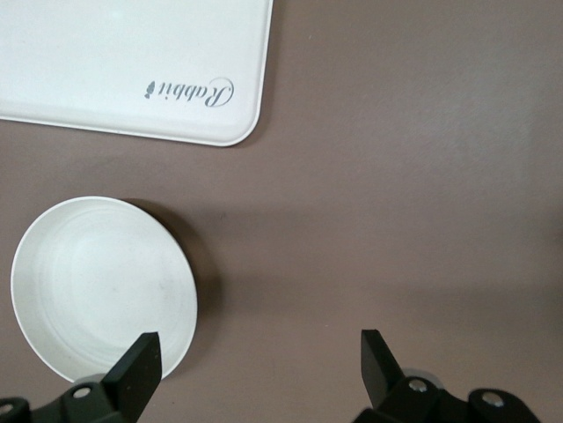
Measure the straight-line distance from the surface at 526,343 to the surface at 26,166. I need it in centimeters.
Approximately 50.5 cm.
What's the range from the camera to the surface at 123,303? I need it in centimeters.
That's 34.5 cm.
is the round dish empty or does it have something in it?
Empty
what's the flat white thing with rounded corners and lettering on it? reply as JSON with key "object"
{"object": "tray"}
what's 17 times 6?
102
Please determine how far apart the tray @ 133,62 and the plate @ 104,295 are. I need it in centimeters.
Somewhere around 23.0 cm.
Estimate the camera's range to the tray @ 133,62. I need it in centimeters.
It's about 31.0 cm away.
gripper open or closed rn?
Open
